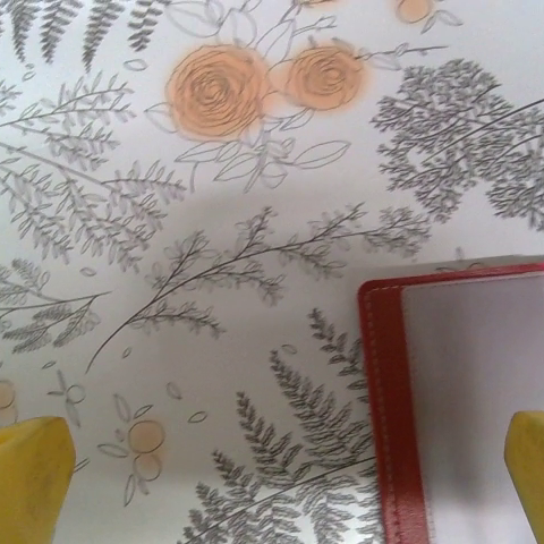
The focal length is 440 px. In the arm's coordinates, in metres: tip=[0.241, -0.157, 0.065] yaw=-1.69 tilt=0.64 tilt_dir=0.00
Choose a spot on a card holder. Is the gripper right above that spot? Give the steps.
Card holder: pixel (470, 348)
Spot straight below the gripper: (304, 405)
Offset right in the picture ~ 0.054 m
Offset up in the picture ~ 0.018 m
Picture right, in the arm's axes = (cos(yaw), sin(yaw)) = (cos(-1.69), sin(-1.69)) = (-0.119, -0.993)
Picture up, in the arm's axes = (-sin(yaw), cos(yaw)) = (0.993, -0.119)
Move = offset right * picture right + offset up * picture up = 0.054 * (-0.119, -0.993) + 0.018 * (0.993, -0.119) = (0.011, -0.056) m
Target = tip + move = (0.241, -0.157) + (0.011, -0.056) = (0.252, -0.213) m
Distance to move = sqrt(0.011**2 + (-0.056)**2) = 0.057 m
Lined up (within 0.02 m)? 0.057 >= 0.02, so no
